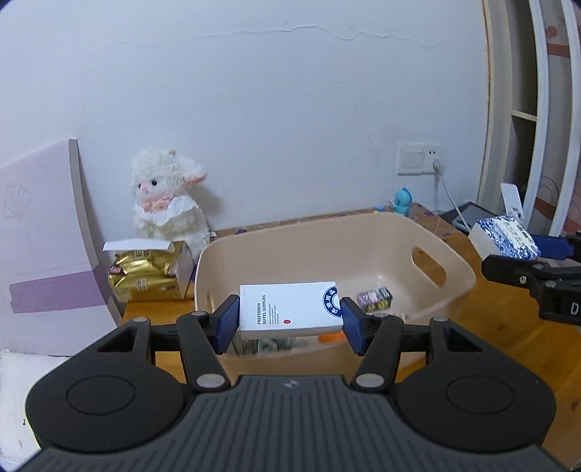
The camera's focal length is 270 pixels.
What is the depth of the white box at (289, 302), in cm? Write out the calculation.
True span: about 3.1 cm
Edge pixels: (289, 283), (291, 337)
Apparent span = sqrt((291 - 289)^2 + (337 - 283)^2) = 54 px
Distance = focal length * true span / apparent span = 270 * 3.1 / 54 = 15.5 cm
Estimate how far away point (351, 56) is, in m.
0.519
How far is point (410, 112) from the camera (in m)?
0.619
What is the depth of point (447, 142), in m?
0.688
